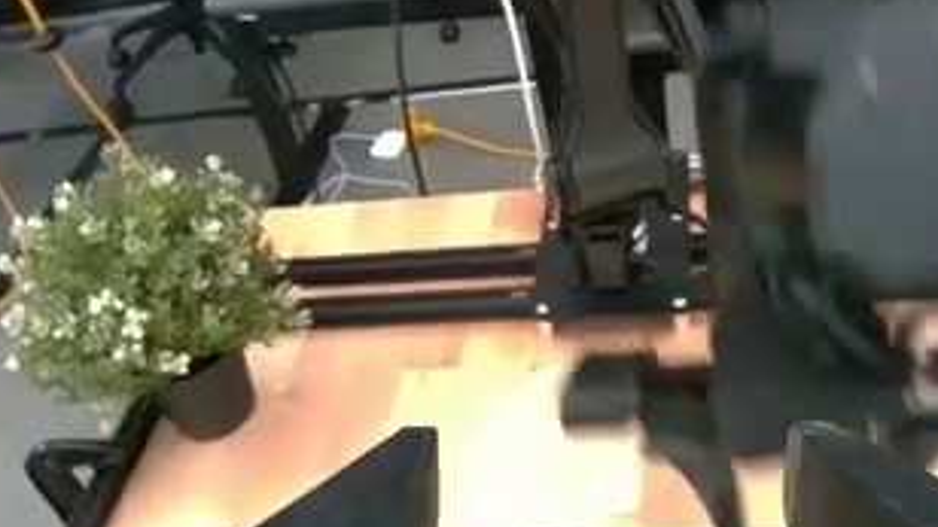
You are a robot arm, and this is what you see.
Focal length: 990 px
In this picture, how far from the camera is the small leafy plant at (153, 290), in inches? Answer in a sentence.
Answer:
Looking through the camera, the small leafy plant at (153, 290) is about 25 in away.
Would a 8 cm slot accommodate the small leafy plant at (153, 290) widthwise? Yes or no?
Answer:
no
